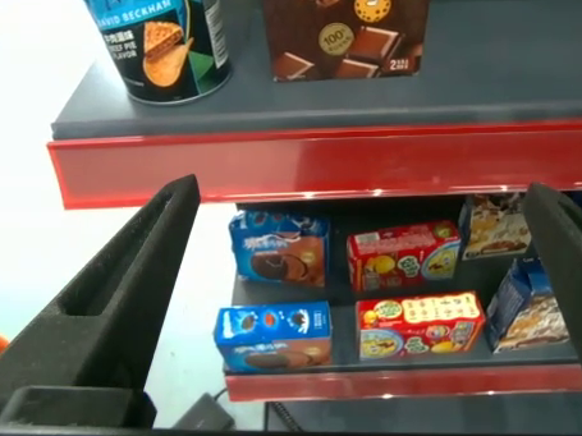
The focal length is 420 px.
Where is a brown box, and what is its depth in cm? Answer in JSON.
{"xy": [346, 27], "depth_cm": 23.0}
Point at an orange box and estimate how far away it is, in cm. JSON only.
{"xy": [411, 326], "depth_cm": 50.7}
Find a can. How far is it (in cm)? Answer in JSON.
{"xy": [157, 18], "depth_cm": 21.7}
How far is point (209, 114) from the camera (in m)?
0.245
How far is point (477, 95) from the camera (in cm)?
24.2
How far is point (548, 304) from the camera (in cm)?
47.6
